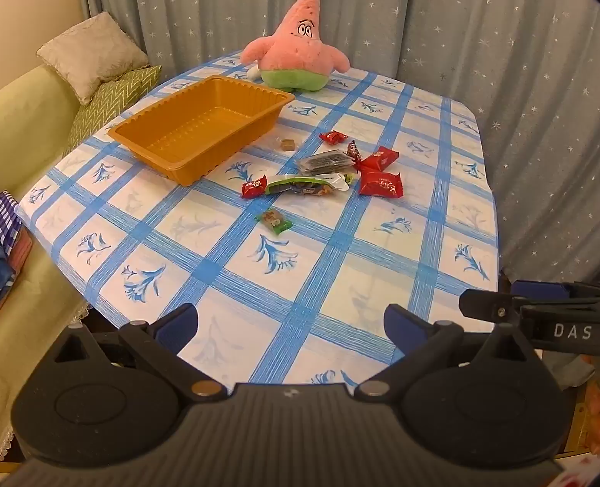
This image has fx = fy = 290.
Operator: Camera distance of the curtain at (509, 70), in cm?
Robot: 55.6 centimeters from the camera.
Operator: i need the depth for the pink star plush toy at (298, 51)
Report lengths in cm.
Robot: Somewhere near 49.8 centimeters.
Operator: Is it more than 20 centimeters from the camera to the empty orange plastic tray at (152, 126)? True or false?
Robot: True
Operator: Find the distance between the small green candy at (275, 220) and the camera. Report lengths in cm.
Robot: 34.7 centimeters or so.
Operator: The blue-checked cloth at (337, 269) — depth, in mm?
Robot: Roughly 325 millimeters from the viewpoint.
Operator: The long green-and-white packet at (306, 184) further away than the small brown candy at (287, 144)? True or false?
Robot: False
